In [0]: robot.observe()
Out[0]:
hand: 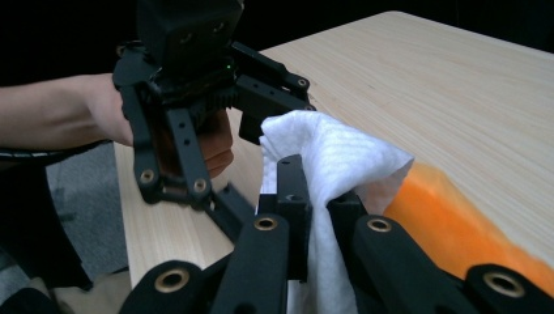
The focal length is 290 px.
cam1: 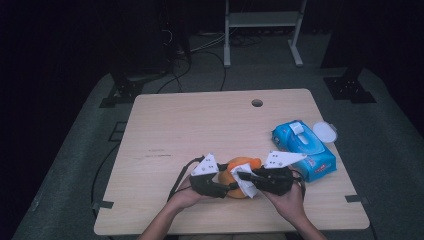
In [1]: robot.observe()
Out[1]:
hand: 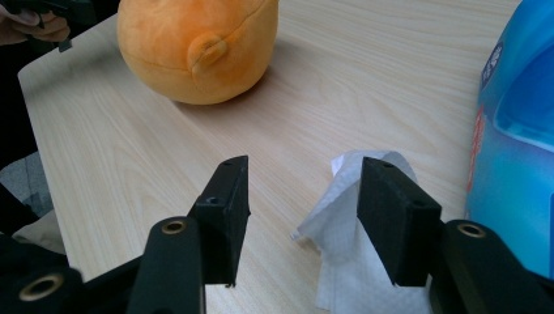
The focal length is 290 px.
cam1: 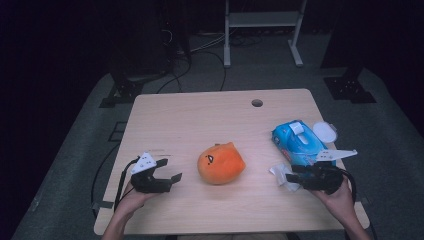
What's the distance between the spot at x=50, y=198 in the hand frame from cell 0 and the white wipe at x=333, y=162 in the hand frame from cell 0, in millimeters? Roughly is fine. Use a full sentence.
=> The distance of the spot at x=50, y=198 in the hand frame from cell 0 from the white wipe at x=333, y=162 in the hand frame from cell 0 is about 448 mm.
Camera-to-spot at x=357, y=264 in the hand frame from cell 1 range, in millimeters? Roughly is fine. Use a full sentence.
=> The picture puts the spot at x=357, y=264 in the hand frame from cell 1 at a depth of 155 mm.
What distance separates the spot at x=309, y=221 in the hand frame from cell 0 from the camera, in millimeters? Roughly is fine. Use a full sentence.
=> Looking through the camera, the spot at x=309, y=221 in the hand frame from cell 0 is about 79 mm away.
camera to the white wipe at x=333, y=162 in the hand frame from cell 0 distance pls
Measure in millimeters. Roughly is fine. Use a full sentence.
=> The range from the camera to the white wipe at x=333, y=162 in the hand frame from cell 0 is 87 mm.
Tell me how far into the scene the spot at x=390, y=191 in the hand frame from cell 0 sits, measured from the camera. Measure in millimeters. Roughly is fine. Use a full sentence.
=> Relative to the camera, the spot at x=390, y=191 in the hand frame from cell 0 sits at a depth of 101 mm.
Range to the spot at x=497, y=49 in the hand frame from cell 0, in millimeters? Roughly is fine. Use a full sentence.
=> The spot at x=497, y=49 in the hand frame from cell 0 is at a depth of 436 mm.
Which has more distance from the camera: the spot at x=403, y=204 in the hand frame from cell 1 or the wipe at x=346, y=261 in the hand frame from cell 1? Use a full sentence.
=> Given the wipe at x=346, y=261 in the hand frame from cell 1 and the spot at x=403, y=204 in the hand frame from cell 1, the farther one from the lens is the wipe at x=346, y=261 in the hand frame from cell 1.
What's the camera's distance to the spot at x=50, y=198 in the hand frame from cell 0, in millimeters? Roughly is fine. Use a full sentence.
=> The spot at x=50, y=198 in the hand frame from cell 0 lies at roughly 387 mm from the camera.
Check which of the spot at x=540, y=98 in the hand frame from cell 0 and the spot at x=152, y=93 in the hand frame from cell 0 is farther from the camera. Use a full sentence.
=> In terms of distance to the camera, between the spot at x=540, y=98 in the hand frame from cell 0 and the spot at x=152, y=93 in the hand frame from cell 0 the larger belongs to the spot at x=540, y=98 in the hand frame from cell 0.
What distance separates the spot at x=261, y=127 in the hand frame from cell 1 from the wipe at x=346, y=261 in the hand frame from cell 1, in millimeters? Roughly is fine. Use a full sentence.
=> Measured point to point, the spot at x=261, y=127 in the hand frame from cell 1 and the wipe at x=346, y=261 in the hand frame from cell 1 are 129 mm apart.
